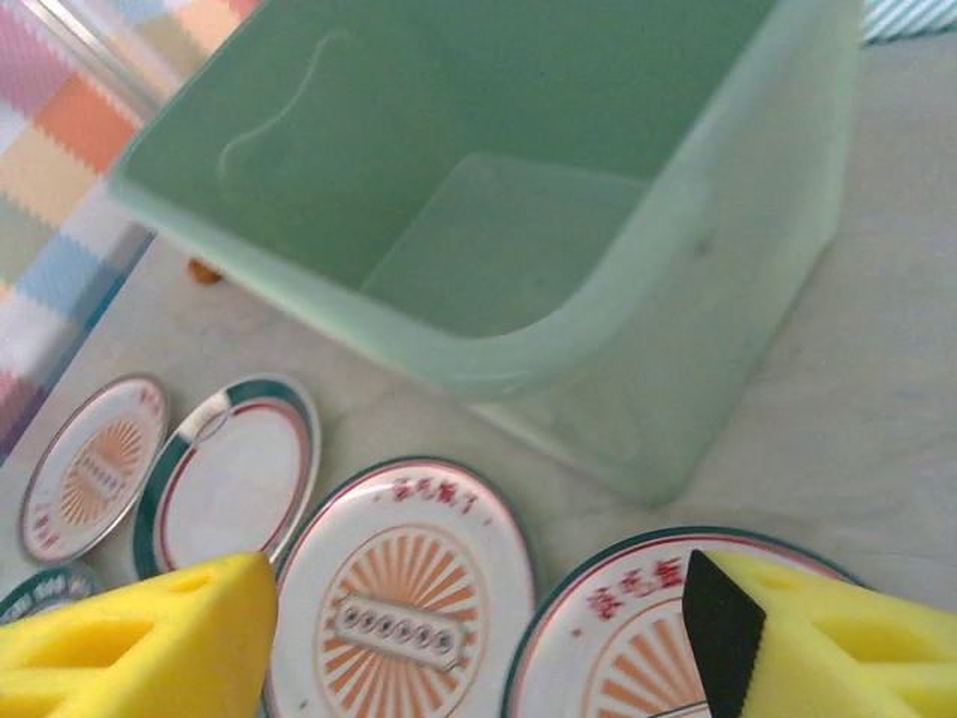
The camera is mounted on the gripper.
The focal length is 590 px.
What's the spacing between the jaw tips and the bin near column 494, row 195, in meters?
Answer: 0.414 meters.
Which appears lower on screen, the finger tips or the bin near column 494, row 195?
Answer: The finger tips.
